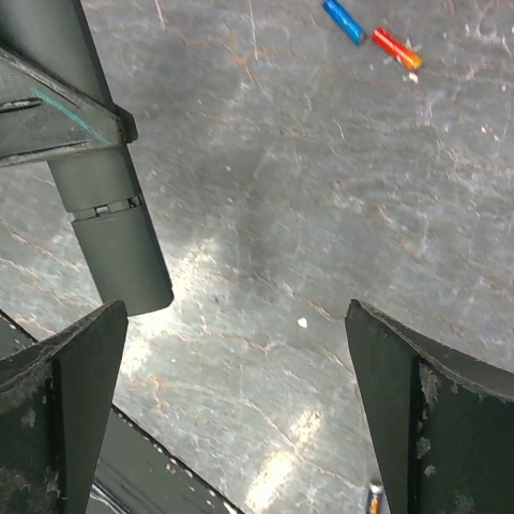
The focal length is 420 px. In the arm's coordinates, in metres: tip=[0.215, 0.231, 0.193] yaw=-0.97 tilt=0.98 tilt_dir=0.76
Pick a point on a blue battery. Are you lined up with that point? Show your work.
Blue battery: at (341, 15)
Where the gripper would land if lowered vertically: (287, 297)
Offset right in the image ~ 0.047 m
Offset up in the image ~ 0.214 m
Image right, in the arm's axes = (cos(yaw), sin(yaw)) = (cos(-0.97), sin(-0.97)) = (0.565, -0.825)
Image up, in the arm's axes = (-sin(yaw), cos(yaw)) = (0.825, 0.565)
Move = offset right * image right + offset up * image up = 0.047 * (0.565, -0.825) + 0.214 * (0.825, 0.565) = (0.203, 0.082) m
Goal = tip + move = (0.215, 0.231) + (0.203, 0.082) = (0.418, 0.313) m
Distance to move = sqrt(0.203**2 + 0.082**2) = 0.219 m
Lined up (within 0.02 m)? 0.219 >= 0.02, so no
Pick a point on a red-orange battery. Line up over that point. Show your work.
Red-orange battery: at (409, 59)
Where the gripper would land if lowered vertically: (287, 297)
Offset right in the image ~ 0.095 m
Offset up in the image ~ 0.175 m
Image right, in the arm's axes = (cos(yaw), sin(yaw)) = (cos(-0.97), sin(-0.97)) = (0.565, -0.825)
Image up, in the arm's axes = (-sin(yaw), cos(yaw)) = (0.825, 0.565)
Move = offset right * image right + offset up * image up = 0.095 * (0.565, -0.825) + 0.175 * (0.825, 0.565) = (0.198, 0.020) m
Goal = tip + move = (0.215, 0.231) + (0.198, 0.020) = (0.413, 0.251) m
Distance to move = sqrt(0.198**2 + 0.020**2) = 0.199 m
Lined up already (within 0.02 m)? 0.199 >= 0.02, so no
